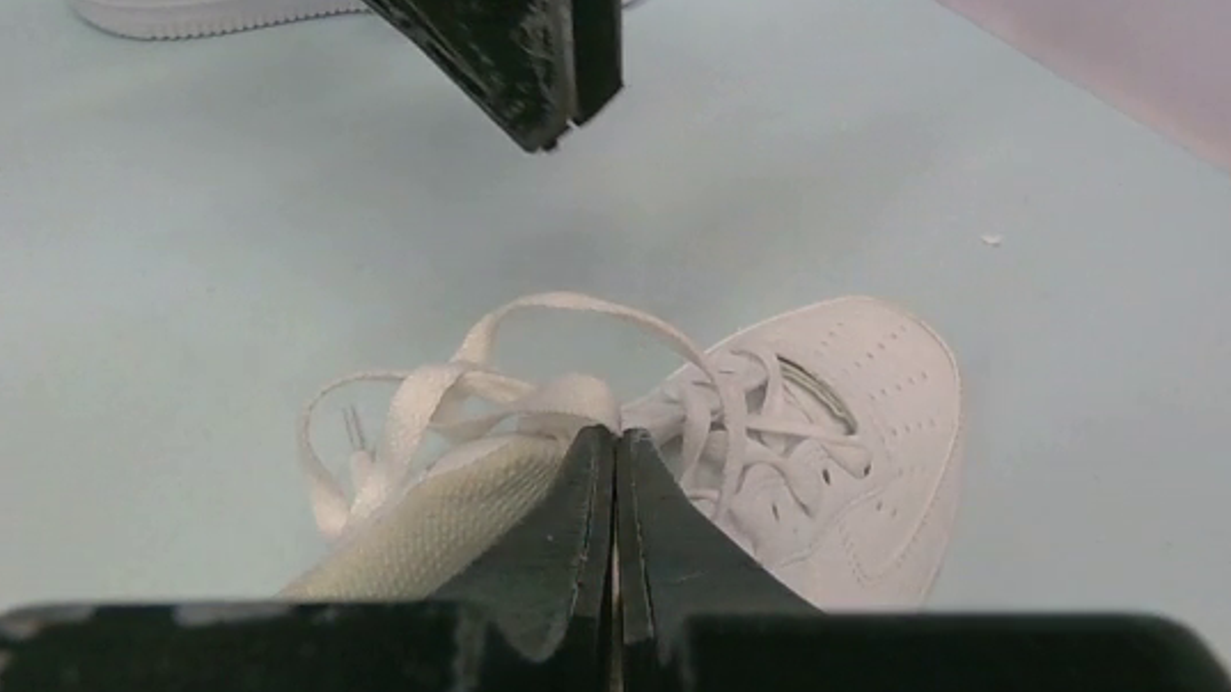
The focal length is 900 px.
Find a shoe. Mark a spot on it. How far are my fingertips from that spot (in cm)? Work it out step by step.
Where the fingertips would meet: at (612, 448), depth ≈ 14.9 cm
Shoe: at (810, 431), depth ≈ 21.4 cm
Ahead = object depth − fingertip depth = 21.4 − 14.9 = 6.5 cm
Right of the fingertips ≈ 4.7 cm
Down from the fingertips ≈ 0.3 cm
Distance = √(ahead² + right² + down²) = √(6.5² + 4.7² + 0.3²) = 8.0 cm
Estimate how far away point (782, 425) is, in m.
0.213
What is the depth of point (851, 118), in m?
0.441
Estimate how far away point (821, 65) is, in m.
0.469
